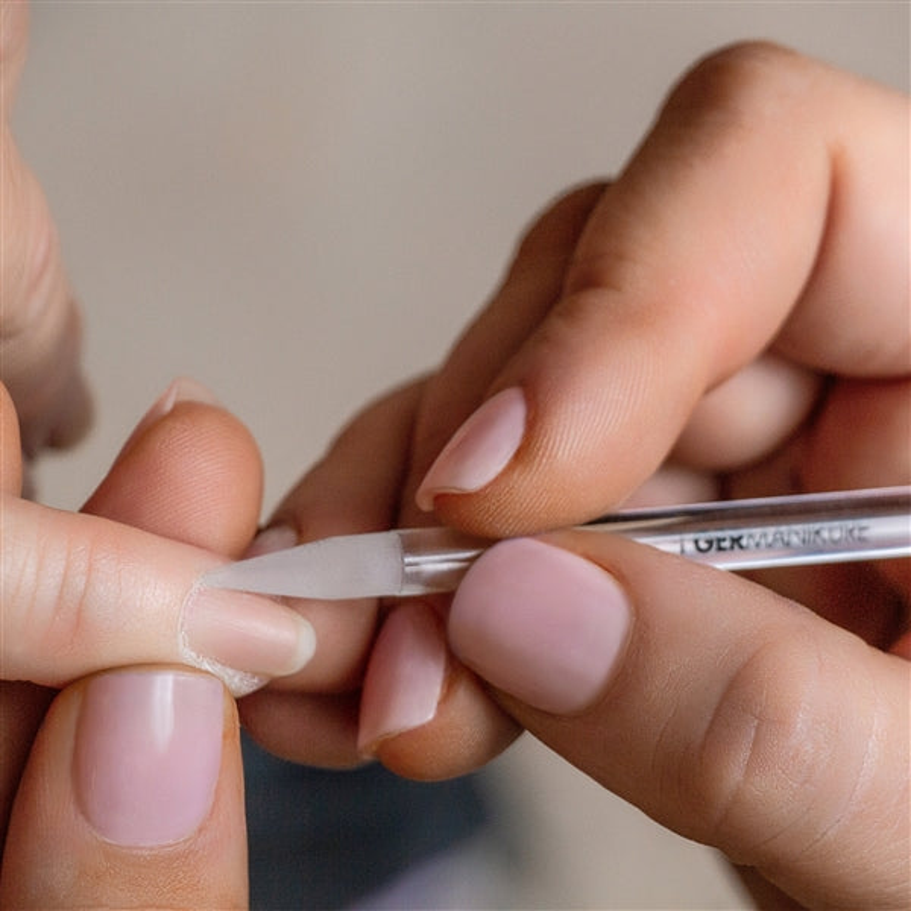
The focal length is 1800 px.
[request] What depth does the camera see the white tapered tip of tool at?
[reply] It's roughly 0.152m from the lens.
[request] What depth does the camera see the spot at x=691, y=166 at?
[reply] It's roughly 0.187m from the lens.
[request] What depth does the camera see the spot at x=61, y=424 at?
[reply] It's roughly 0.227m from the lens.
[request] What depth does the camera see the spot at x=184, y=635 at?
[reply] It's roughly 0.152m from the lens.
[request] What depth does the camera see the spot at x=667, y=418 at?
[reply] It's roughly 0.172m from the lens.
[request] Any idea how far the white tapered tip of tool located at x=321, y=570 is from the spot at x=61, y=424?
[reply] Around 0.085m, point to point.
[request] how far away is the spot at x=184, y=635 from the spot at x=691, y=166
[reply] About 0.074m, straight-line.
